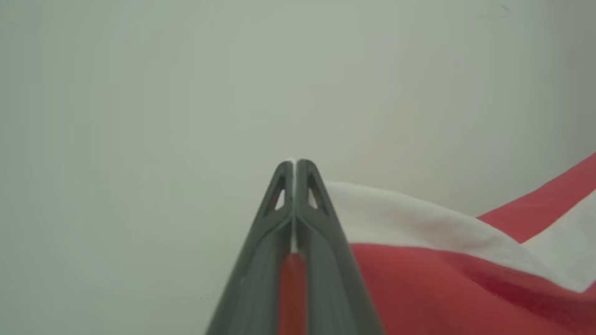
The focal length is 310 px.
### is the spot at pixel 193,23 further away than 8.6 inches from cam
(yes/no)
Yes

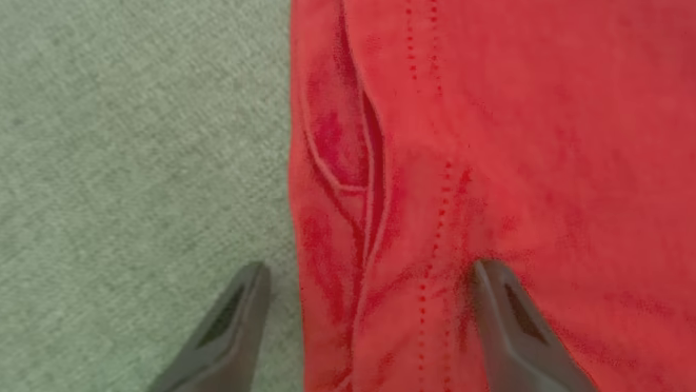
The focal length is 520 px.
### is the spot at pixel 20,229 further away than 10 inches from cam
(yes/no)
No

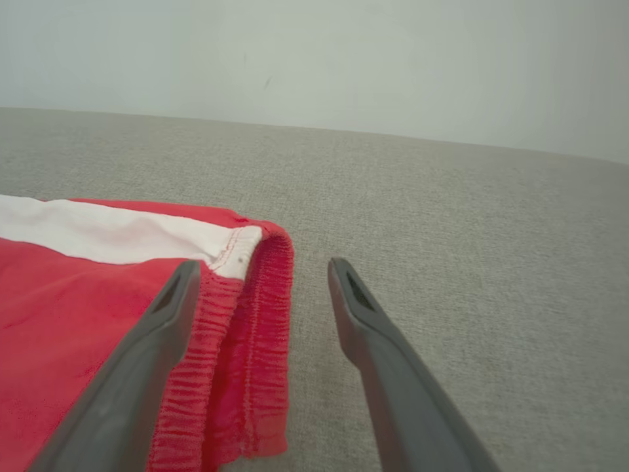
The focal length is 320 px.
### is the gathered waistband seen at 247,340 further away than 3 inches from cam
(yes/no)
Yes

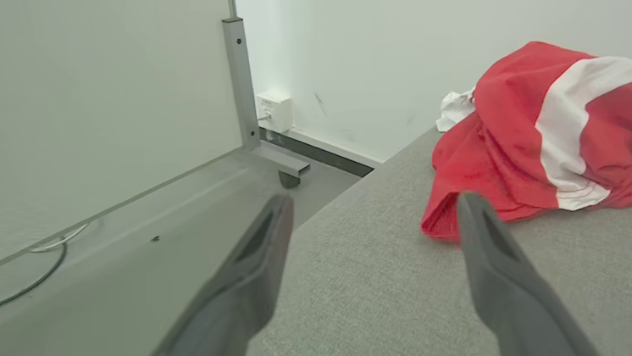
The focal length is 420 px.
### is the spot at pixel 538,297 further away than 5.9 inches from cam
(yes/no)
No

